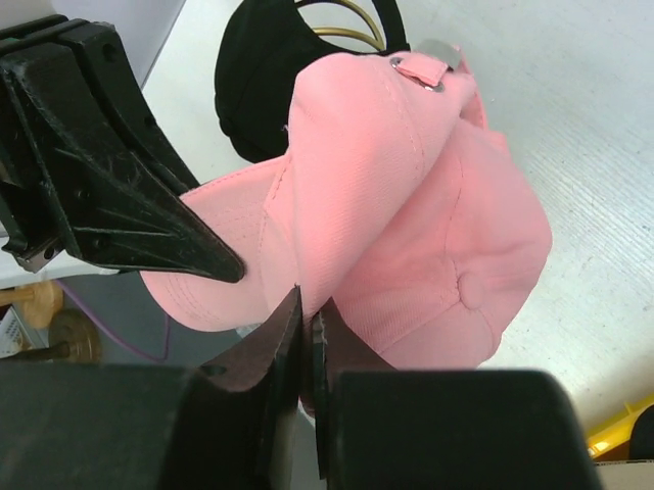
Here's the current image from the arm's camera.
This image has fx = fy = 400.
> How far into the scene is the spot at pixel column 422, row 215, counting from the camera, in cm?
14.9
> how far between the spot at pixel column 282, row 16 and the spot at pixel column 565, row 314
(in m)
0.386
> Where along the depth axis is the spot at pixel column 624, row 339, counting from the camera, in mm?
390
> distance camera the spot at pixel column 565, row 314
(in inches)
16.3
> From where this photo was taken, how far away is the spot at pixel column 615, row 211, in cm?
38.7
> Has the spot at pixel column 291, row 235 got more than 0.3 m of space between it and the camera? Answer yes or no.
no
